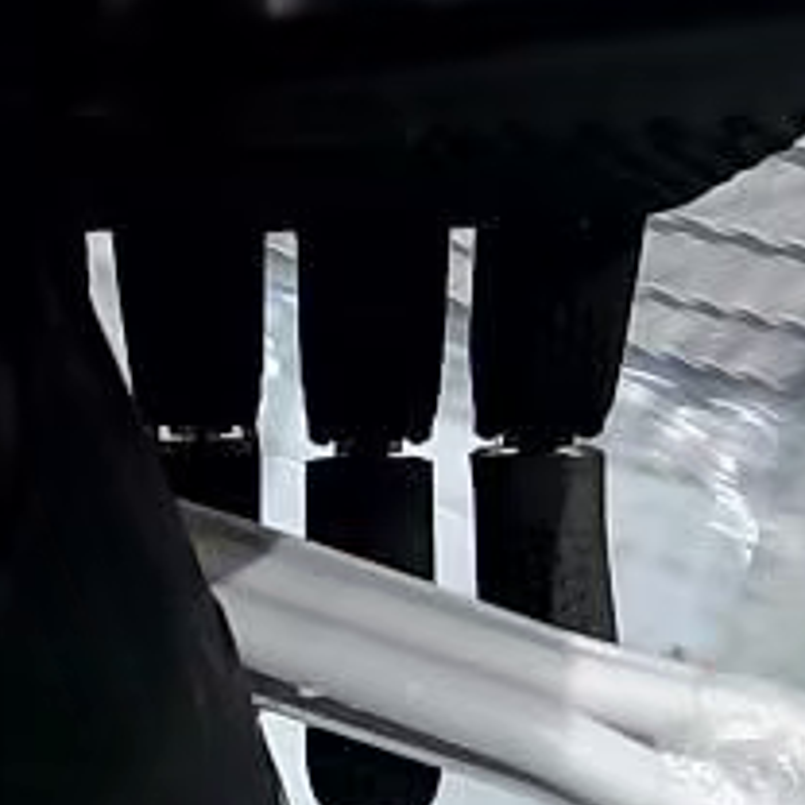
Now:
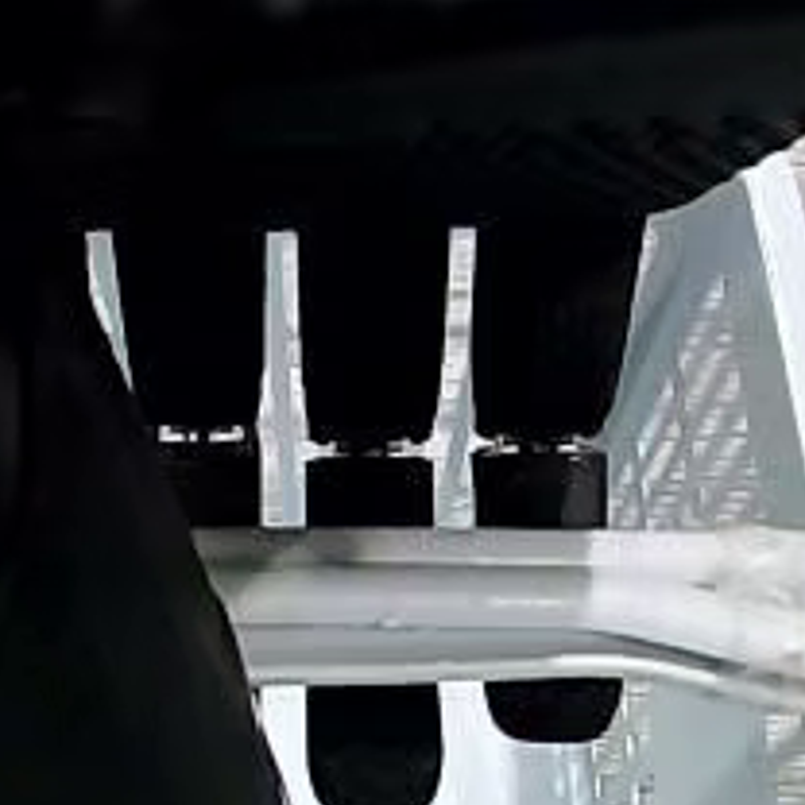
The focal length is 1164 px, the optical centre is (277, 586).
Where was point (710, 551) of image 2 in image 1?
moved
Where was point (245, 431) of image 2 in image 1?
on the gripper
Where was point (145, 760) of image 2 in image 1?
on the gripper
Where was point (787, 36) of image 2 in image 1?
on the gripper
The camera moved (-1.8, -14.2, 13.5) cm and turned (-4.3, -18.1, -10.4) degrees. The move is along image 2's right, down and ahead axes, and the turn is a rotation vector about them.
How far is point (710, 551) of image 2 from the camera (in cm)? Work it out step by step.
Same point in image 1: it moved, so can't triangulate
Estimated depth ≈ 9.1 cm
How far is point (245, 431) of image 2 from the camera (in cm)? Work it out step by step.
Same point in image 1: it moves with the camera, so can't triangulate
Estimated depth ≈ 12.1 cm
